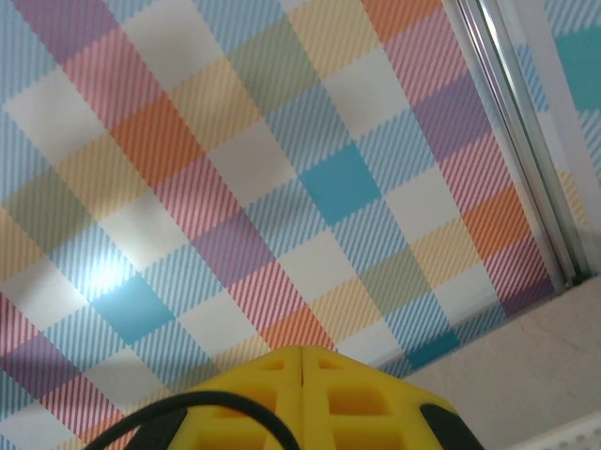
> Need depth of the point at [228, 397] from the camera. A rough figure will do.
7 cm.
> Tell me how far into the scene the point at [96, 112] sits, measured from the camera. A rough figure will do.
45 cm.
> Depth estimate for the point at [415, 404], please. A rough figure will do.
6 cm.
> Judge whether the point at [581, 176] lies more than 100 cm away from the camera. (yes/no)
No.
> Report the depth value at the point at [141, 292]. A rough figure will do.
53 cm.
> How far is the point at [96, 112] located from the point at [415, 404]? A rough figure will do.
50 cm.
